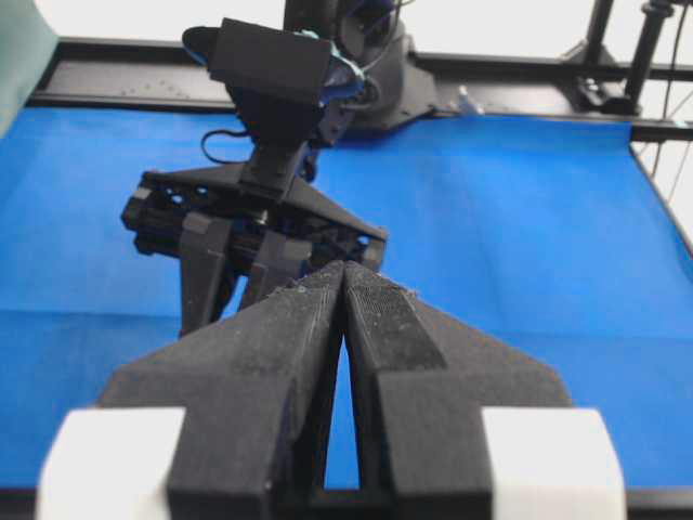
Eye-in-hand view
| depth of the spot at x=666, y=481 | 418 millimetres. |
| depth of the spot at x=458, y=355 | 67 millimetres. |
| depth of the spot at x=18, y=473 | 398 millimetres. |
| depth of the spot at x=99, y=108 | 736 millimetres. |
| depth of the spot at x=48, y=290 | 515 millimetres. |
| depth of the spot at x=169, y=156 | 674 millimetres. |
